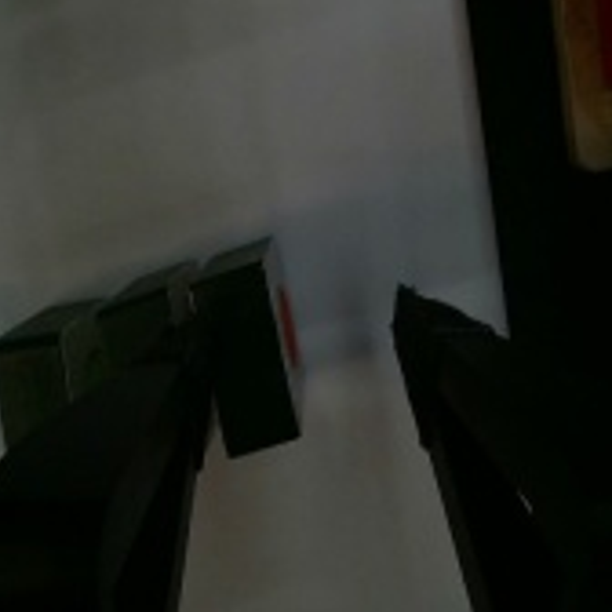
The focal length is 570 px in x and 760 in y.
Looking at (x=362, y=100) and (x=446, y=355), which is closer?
(x=446, y=355)

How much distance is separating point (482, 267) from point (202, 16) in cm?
10.6

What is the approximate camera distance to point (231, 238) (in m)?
0.182

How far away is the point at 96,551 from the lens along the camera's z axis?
0.070 m

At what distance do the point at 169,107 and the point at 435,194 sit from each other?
8.6 cm

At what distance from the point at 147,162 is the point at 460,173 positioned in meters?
0.099

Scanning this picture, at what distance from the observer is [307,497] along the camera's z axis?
0.633 feet

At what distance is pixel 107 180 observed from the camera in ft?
0.591

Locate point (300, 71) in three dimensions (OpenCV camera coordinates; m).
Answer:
(-0.002, -0.055, 0.175)

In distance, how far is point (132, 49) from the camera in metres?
0.175

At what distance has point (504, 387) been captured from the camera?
97 millimetres

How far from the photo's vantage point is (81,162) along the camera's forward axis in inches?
7.06

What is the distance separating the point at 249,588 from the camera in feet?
0.648

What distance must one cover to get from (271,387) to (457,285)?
6.8 centimetres

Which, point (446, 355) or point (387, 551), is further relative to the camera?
point (387, 551)

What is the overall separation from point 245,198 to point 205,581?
0.323 ft

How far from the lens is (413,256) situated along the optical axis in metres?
0.182

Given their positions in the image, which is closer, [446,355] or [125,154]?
[446,355]

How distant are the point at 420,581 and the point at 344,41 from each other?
13.4cm

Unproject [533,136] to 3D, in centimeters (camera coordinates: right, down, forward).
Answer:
(7.0, -3.9, 17.7)

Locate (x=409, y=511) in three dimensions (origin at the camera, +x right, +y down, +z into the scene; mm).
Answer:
(34, 51, 193)

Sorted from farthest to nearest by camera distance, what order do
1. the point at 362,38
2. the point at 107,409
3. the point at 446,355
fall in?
the point at 362,38 > the point at 446,355 > the point at 107,409

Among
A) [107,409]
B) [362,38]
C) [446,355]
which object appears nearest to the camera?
[107,409]
